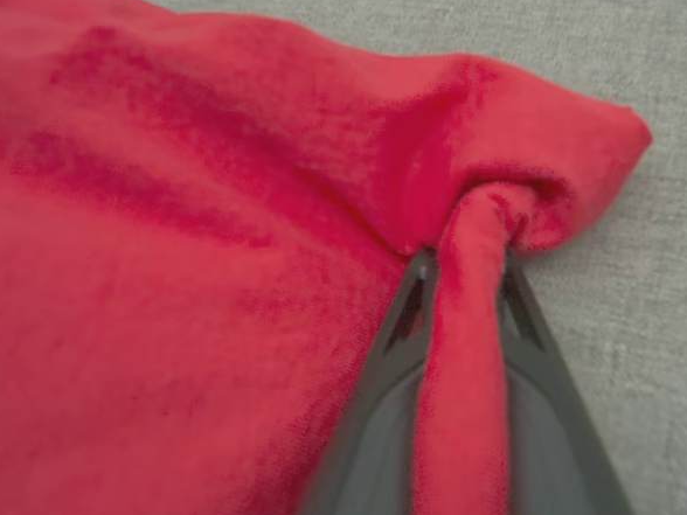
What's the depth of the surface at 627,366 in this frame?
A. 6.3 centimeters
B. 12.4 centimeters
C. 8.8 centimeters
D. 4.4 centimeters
C
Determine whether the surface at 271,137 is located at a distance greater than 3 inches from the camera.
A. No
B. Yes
B
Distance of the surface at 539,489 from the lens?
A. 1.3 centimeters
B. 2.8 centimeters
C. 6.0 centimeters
C
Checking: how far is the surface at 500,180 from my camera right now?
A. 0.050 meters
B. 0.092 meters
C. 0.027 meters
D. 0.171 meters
B
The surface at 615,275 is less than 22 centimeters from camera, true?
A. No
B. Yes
B
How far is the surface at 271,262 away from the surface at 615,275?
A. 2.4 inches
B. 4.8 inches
A
